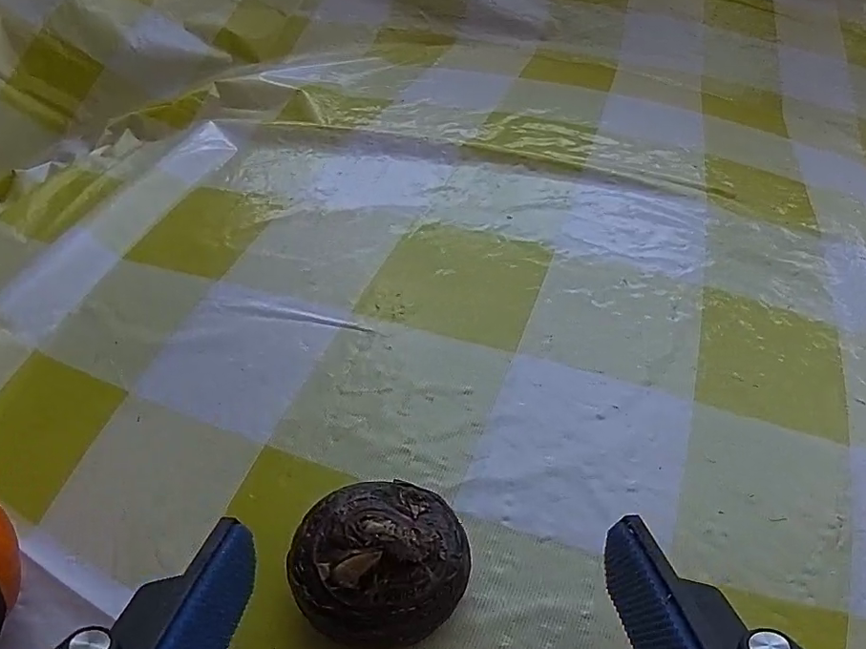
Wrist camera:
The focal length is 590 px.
To bring the striped cloth at column 567, row 186 over to the dark round fruit at column 381, row 553, does the robot need to move it down or up in the image?
down
Is the dark round fruit at column 381, row 553 too wide to fit in a gripper that opens to 5 cm? Write 1 for yes and 0 for no.
0
Consider the dark round fruit at column 381, row 553. Is the striped cloth at column 567, row 186 to its right or its left in the image?
right
From the camera's point of view, does the dark round fruit at column 381, row 553 need to move closer or farther to get to the striped cloth at column 567, row 186?
farther
